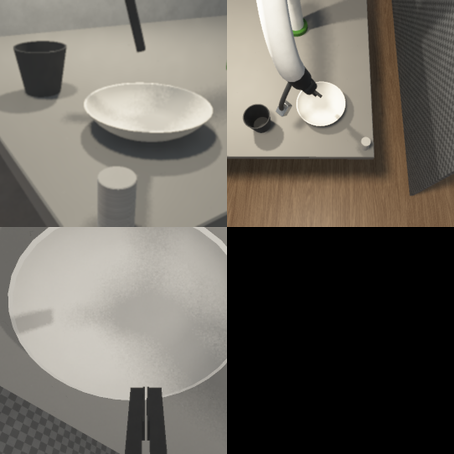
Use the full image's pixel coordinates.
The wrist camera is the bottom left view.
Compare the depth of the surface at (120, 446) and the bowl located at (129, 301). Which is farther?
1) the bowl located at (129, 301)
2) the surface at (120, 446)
2)

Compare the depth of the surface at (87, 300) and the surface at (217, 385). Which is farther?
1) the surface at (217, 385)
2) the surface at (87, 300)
1)

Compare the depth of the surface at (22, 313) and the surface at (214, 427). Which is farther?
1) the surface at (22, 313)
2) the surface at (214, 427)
2)

